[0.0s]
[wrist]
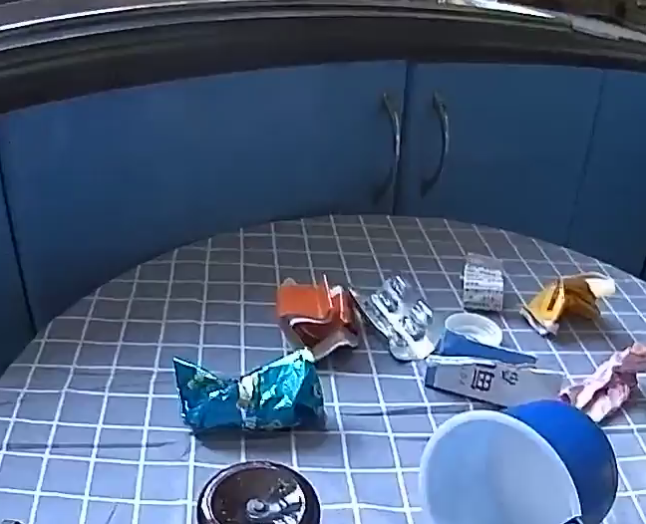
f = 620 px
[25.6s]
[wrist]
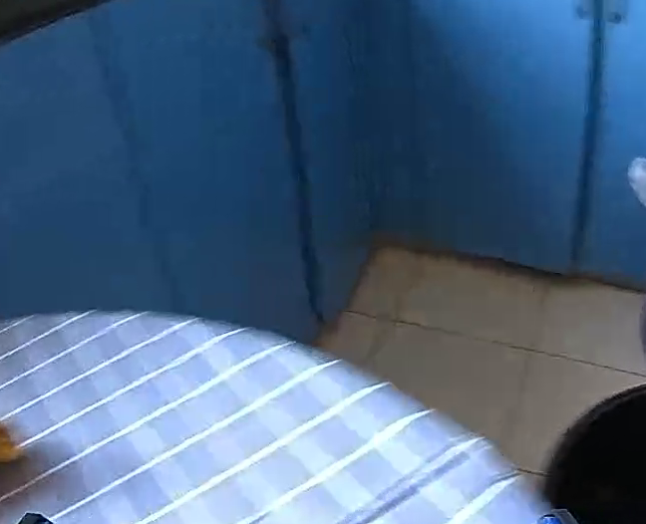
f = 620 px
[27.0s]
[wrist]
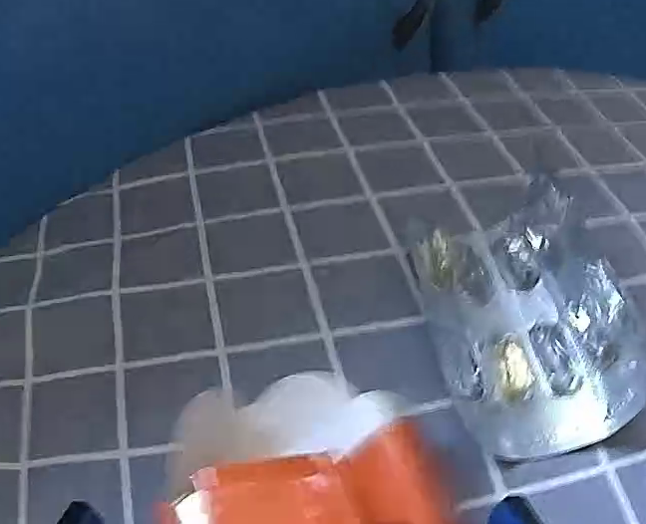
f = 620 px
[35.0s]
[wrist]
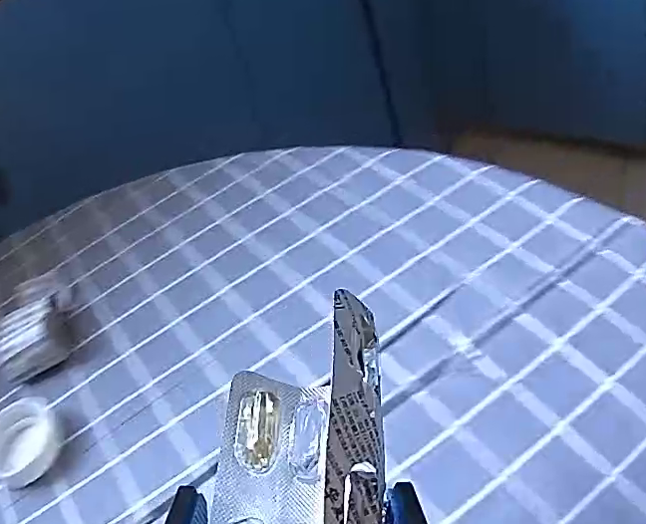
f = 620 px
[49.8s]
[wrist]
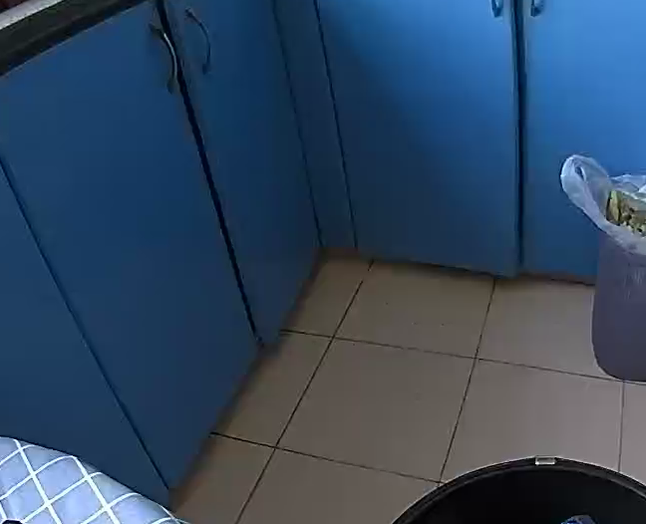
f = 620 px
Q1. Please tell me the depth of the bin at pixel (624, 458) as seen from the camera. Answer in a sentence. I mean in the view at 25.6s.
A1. The camera's distance to the bin at pixel (624, 458) comes out to 366 mm.

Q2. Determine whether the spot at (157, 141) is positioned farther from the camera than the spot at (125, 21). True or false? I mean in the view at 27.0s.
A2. true

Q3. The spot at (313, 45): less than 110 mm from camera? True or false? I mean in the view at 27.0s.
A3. false

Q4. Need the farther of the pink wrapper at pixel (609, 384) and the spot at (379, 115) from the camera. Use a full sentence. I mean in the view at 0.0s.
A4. Of the pink wrapper at pixel (609, 384) and the spot at (379, 115), the one with the larger depth is the spot at (379, 115).

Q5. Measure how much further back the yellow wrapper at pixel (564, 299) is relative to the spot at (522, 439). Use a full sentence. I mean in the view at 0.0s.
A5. The depth offset of the yellow wrapper at pixel (564, 299) relative to the spot at (522, 439) is 186 mm.

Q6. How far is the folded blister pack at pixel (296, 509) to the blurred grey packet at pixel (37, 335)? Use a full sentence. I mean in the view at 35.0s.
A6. The distance of the folded blister pack at pixel (296, 509) from the blurred grey packet at pixel (37, 335) is about 197 mm.

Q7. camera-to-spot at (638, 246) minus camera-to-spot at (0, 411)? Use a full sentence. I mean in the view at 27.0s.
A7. Depth-wise, the spot at (638, 246) exceeds the spot at (0, 411) by 33 mm.

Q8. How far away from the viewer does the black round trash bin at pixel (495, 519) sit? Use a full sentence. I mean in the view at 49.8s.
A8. The z-distance from the camera to the black round trash bin at pixel (495, 519) is 363 mm.

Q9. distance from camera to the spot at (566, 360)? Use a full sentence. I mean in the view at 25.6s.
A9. The photo places the spot at (566, 360) at a depth of 1141 mm.

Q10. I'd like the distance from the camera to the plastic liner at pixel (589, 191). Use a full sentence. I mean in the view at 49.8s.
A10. From the lens, the plastic liner at pixel (589, 191) is about 959 mm away.

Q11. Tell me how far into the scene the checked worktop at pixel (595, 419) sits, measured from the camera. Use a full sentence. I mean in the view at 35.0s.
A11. By my estimate, the checked worktop at pixel (595, 419) is 195 mm from the camera.

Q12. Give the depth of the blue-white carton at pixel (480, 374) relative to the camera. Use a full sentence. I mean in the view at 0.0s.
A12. Relative to the camera, the blue-white carton at pixel (480, 374) sits at a depth of 353 mm.

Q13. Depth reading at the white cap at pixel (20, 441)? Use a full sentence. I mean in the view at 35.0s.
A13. Measured from the camera, the white cap at pixel (20, 441) is 241 mm away.

